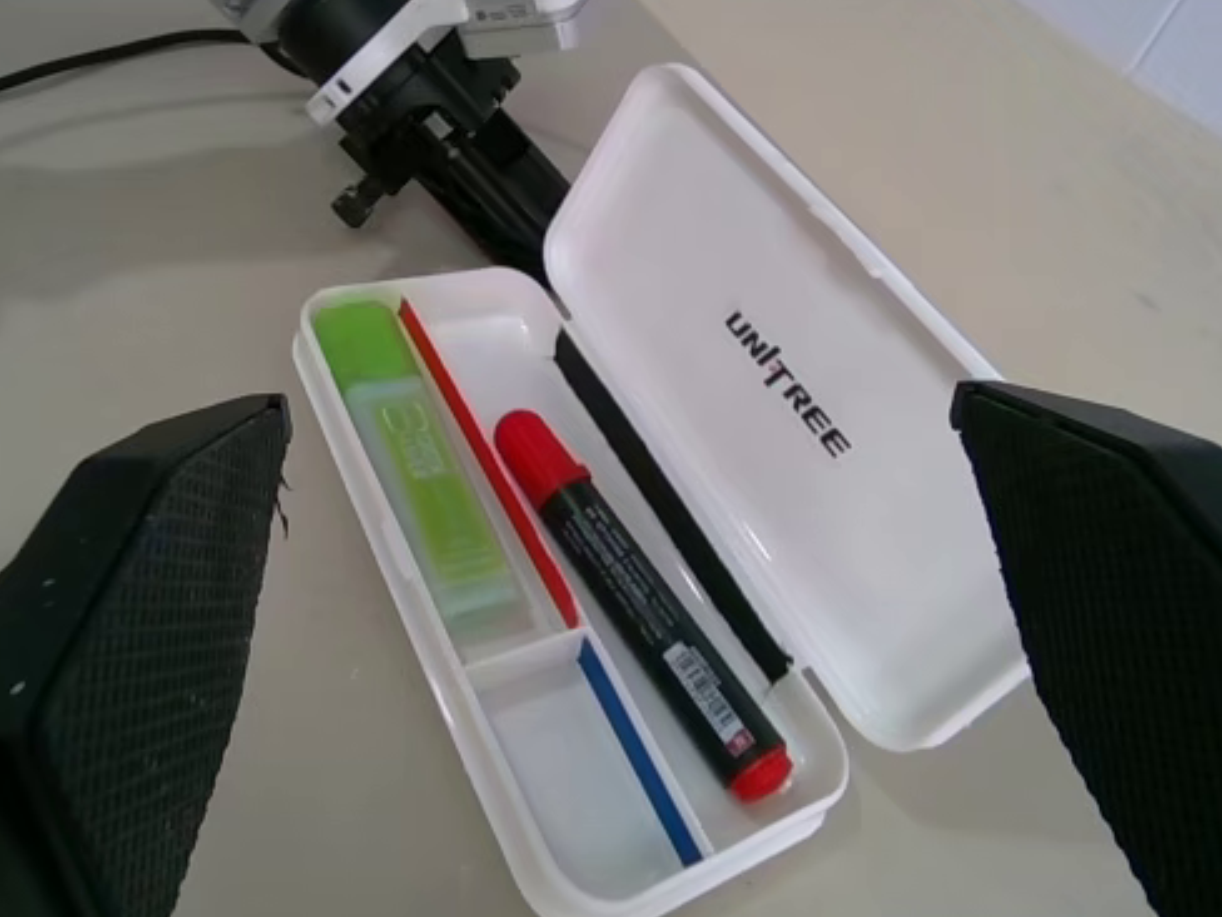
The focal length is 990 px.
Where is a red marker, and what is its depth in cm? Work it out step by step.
Position in the image: (639, 592)
Edges: (506, 417), (772, 790)
Size in pixels = sqrt((772 - 506)^2 + (790 - 417)^2) = 458 px
Physical size ≈ 12.6 cm
Distance from the camera = focal length * physical size / size in pixels = 990 * 12.6 / 458 = 27.2 cm
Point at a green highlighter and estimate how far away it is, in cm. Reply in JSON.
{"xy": [416, 469], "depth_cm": 28.3}
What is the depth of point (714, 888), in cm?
23.3
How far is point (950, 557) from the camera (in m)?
0.239
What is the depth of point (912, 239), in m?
0.500
